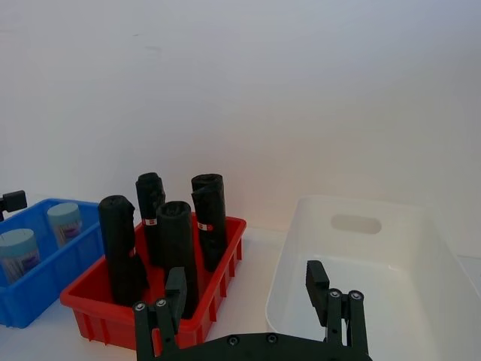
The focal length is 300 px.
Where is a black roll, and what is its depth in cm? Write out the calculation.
Pixel: (207, 186)
Opposite edges: (197, 223), (225, 221)
Size in the image = √((225 − 197)² + (223 − 221)²) = 28 px
Physical size ≈ 4.3 cm
Distance from the camera = focal length × physical size / size in the image = 300 × 4.3 / 28 = 46.1 cm
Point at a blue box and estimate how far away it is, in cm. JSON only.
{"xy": [27, 297], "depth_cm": 38.4}
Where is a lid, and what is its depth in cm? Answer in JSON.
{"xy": [17, 242], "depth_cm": 43.7}
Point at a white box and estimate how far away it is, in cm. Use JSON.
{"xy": [381, 250], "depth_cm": 48.1}
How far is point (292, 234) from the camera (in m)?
0.44
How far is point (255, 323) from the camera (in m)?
0.40
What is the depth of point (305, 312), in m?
0.41
